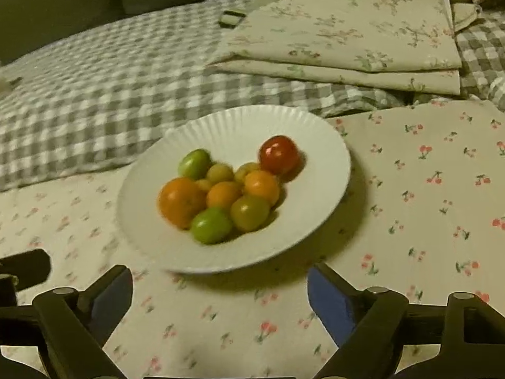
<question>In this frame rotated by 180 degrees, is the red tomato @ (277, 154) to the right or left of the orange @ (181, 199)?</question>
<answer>Left.</answer>
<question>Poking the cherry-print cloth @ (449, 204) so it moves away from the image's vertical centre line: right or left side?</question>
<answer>Left.</answer>
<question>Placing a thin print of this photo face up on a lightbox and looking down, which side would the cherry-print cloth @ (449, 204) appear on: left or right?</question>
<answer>Right.</answer>
